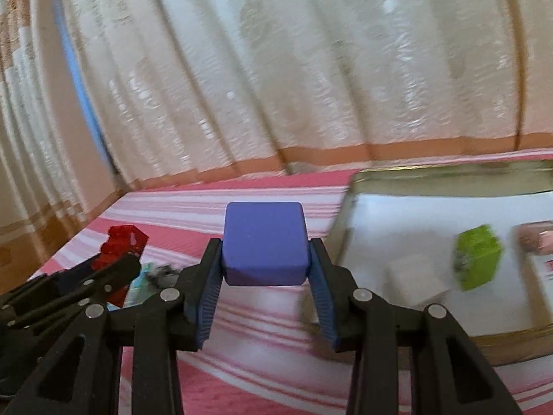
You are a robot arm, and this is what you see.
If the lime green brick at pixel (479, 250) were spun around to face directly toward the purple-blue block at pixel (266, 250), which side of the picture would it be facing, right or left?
Left
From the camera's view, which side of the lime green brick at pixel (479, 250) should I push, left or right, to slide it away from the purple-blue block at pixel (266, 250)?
Left
